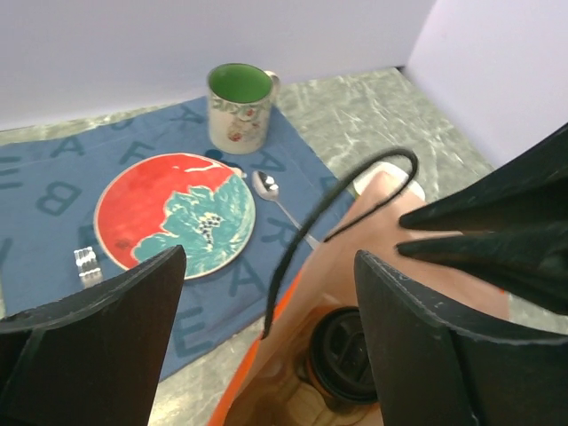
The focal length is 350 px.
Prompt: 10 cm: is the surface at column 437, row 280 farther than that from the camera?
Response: Yes.

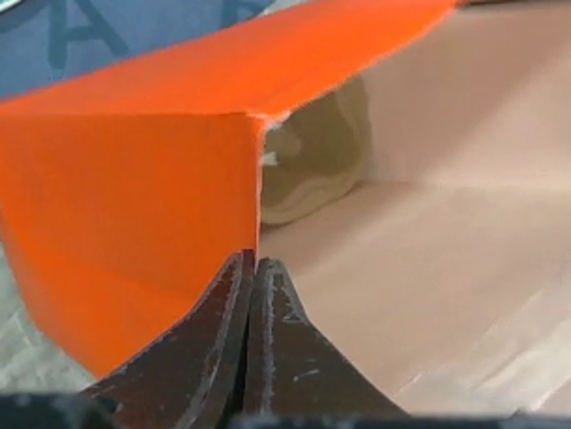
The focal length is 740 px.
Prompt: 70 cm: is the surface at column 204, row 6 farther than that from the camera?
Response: No.

